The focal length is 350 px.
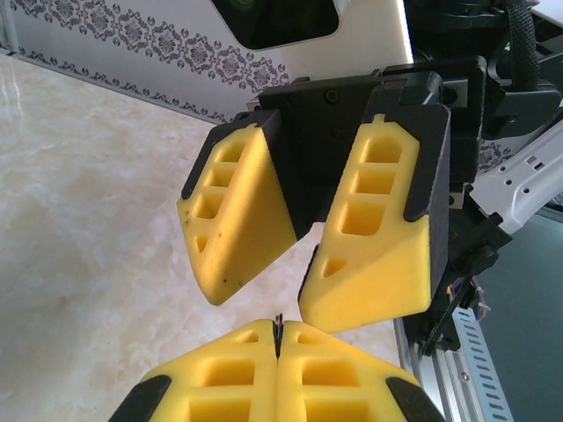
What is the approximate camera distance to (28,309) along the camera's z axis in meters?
0.311

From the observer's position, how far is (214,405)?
5.9 cm

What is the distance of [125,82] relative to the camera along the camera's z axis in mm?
673

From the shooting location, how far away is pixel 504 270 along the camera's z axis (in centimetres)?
57.2

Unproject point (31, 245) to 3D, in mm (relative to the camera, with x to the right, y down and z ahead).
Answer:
(-252, 33, 353)

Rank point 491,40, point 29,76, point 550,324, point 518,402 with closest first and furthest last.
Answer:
point 491,40 → point 518,402 → point 550,324 → point 29,76

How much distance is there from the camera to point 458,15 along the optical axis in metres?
0.160

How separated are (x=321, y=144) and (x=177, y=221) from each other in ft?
1.062

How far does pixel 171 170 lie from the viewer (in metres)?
0.495

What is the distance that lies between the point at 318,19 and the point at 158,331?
0.308 metres

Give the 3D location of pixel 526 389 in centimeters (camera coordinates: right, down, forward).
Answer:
(30.6, 21.5, 41.7)

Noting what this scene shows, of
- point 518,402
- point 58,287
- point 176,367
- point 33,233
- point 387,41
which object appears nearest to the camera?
point 176,367

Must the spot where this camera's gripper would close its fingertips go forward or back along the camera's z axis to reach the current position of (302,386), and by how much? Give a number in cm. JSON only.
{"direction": "back", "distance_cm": 3.2}

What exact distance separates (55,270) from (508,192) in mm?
475

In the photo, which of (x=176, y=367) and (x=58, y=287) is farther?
(x=58, y=287)

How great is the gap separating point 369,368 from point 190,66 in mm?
671

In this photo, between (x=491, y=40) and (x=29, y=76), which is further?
(x=29, y=76)

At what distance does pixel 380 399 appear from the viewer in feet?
0.189

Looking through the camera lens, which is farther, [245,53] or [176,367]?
[245,53]

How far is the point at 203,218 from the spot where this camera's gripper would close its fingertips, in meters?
0.047

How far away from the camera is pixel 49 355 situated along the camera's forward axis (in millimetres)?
291

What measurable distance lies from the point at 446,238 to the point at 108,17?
690 millimetres

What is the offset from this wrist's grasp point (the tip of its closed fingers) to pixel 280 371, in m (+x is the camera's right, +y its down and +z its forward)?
(0.000, -0.004, -0.028)

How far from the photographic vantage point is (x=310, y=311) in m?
0.088

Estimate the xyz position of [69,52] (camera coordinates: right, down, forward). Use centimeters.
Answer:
(-39.0, -30.5, 64.5)

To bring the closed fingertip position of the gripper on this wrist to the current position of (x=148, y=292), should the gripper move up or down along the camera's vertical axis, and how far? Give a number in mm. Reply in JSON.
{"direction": "down", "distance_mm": 47}

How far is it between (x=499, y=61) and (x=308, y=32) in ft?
0.423
